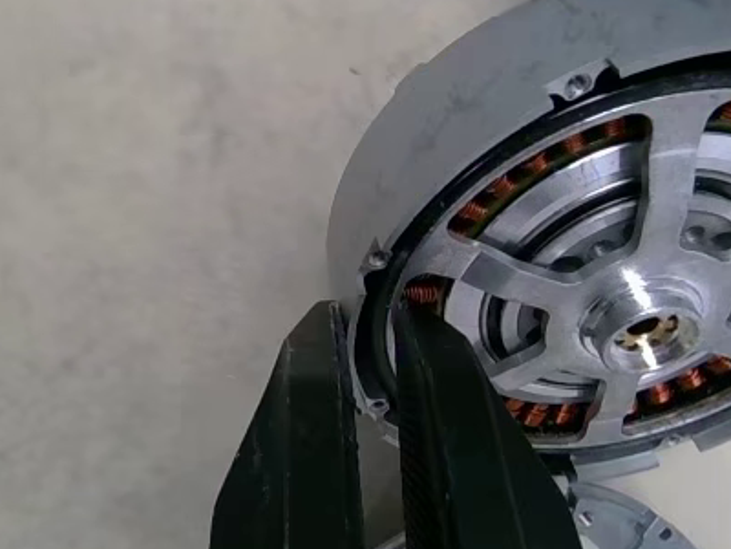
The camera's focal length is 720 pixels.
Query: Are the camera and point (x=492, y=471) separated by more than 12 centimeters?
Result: no
